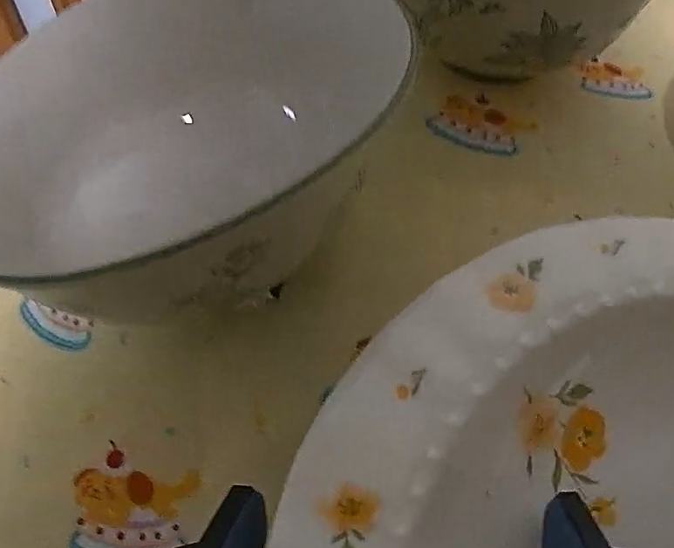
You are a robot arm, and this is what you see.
Determine whether the point at <187, 149> is located at a distance greater than 30 cm from the camera.
No.

Estimate depth: the point at <99, 113>.
About 15.2 cm.

Depth estimate for the point at <507, 223>, please.
About 16.9 cm.

Range to the point at <68, 431>?
About 13.9 cm.

Estimate depth: the point at <298, 530>.
About 9.1 cm.

Estimate the distance between the camera and the point at <110, 34>.
About 14.9 cm.

